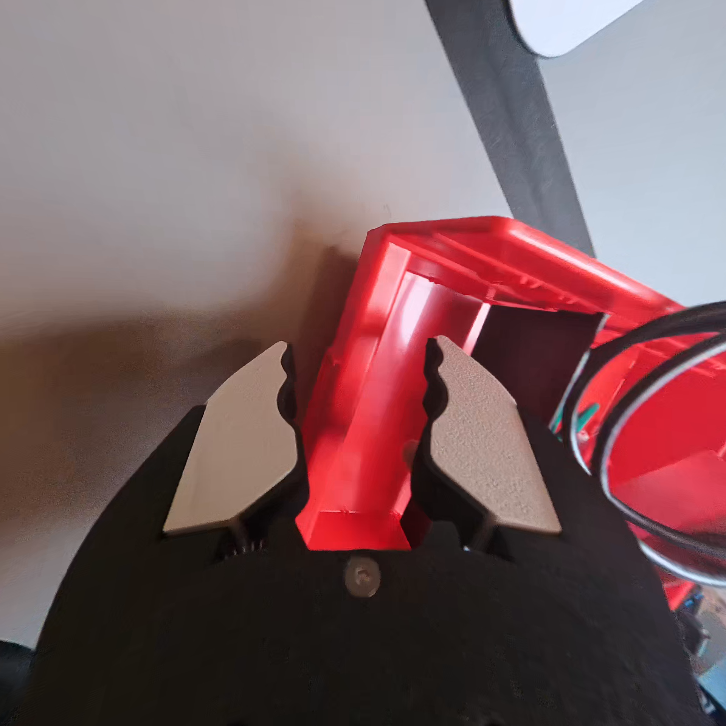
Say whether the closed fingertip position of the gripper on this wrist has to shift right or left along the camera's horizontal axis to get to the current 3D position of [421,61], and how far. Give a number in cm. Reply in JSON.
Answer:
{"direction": "right", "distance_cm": 3.0}

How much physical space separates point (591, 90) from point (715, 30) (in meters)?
0.097

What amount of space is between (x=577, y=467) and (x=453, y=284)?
0.419 feet

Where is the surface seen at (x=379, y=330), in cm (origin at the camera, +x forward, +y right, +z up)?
(13.8, 0.7, 1.5)

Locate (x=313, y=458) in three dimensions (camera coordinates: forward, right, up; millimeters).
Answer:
(152, -25, -48)

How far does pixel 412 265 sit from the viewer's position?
159mm

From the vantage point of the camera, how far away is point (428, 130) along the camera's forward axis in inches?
6.54

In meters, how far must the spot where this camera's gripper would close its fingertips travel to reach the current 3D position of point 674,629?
0.119

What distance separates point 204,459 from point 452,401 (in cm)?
6.9

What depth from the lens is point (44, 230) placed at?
0.135m

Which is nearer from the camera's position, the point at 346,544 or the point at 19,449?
the point at 19,449

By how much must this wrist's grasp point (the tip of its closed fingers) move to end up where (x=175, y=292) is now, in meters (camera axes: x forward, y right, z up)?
(0.014, -0.097, 0.028)

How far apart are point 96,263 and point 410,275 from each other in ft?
0.526

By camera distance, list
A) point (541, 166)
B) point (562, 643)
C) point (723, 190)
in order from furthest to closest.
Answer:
point (723, 190) → point (541, 166) → point (562, 643)

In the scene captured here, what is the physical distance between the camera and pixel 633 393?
0.115 m

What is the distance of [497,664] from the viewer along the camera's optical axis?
4.1 centimetres

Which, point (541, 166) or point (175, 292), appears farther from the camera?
point (541, 166)

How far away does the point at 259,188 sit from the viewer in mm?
153

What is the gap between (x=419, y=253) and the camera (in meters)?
0.133

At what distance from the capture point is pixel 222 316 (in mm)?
168

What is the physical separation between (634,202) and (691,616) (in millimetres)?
608

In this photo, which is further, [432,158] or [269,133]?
[432,158]

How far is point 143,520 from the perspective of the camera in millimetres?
61

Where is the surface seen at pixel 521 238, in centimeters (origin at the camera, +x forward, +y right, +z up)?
(8.6, 4.5, 3.5)

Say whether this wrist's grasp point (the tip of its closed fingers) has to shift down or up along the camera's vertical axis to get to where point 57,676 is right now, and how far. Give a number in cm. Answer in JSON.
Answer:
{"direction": "down", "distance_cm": 5.2}

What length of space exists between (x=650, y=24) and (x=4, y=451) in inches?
17.14

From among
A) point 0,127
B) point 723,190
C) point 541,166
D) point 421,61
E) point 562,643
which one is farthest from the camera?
point 723,190
